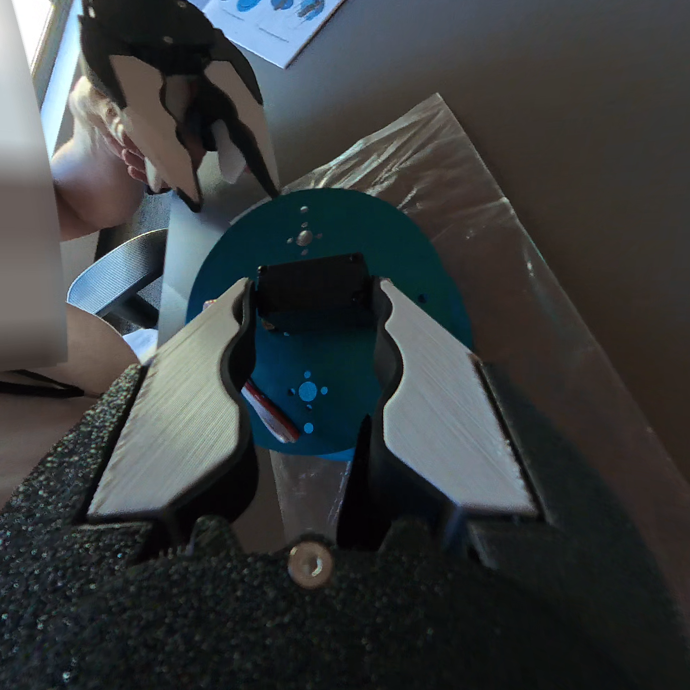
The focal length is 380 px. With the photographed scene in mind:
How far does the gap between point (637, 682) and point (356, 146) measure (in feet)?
0.931

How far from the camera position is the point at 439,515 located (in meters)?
0.068

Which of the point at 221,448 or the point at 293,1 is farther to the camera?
the point at 293,1

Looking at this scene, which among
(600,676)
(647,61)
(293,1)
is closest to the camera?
(600,676)

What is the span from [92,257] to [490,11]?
1.927 meters

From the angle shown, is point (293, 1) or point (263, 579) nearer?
point (263, 579)

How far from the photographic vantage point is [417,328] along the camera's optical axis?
0.349 ft

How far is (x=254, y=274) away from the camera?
0.173 m

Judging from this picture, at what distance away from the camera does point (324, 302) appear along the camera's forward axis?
0.133 meters

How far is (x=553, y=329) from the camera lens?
0.189 meters

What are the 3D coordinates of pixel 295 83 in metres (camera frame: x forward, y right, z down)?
(0.314, -0.044, -0.228)

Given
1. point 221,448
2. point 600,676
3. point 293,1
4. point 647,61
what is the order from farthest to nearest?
point 293,1 > point 647,61 > point 221,448 > point 600,676

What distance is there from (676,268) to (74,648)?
0.751ft

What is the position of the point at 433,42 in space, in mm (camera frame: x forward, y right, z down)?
(264, 61, -216)

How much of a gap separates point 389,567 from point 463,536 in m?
0.017

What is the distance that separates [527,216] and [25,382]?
0.347m

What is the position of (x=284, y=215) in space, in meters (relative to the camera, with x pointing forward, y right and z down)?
(0.177, -0.030, -0.063)

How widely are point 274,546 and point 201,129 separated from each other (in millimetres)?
273

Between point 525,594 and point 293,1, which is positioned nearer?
point 525,594

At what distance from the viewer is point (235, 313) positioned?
0.109 m

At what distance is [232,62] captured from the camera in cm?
23.1

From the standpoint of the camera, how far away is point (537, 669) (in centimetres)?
4.7

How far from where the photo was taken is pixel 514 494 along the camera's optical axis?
0.224 ft
